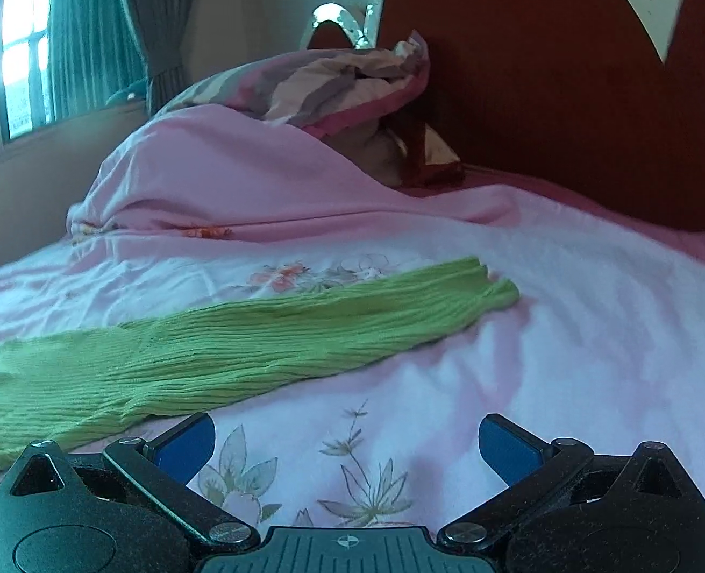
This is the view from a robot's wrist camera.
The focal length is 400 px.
From where the picture was taken, the red-brown headboard near (563, 83) is about 45.6 centimetres away.
The distance from the striped pillow near (348, 83) to the red-brown headboard near (563, 83) is 33.5 centimetres.
The z-distance from the camera to the bedspread near (563, 325) is 23.2 centimetres.
Measured from the camera, the surface at (161, 146) is 50.8 centimetres away.
